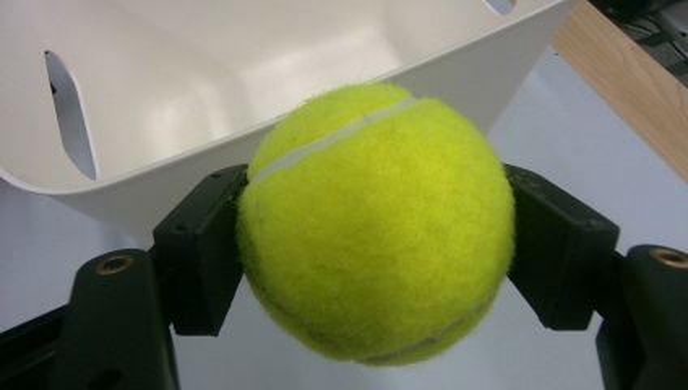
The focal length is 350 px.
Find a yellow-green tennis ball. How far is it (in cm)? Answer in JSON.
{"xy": [375, 203], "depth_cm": 6.9}
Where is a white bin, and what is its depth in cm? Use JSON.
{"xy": [190, 70], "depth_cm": 28.8}
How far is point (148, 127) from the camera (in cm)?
27.6
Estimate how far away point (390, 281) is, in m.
0.07
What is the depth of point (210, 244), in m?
0.07
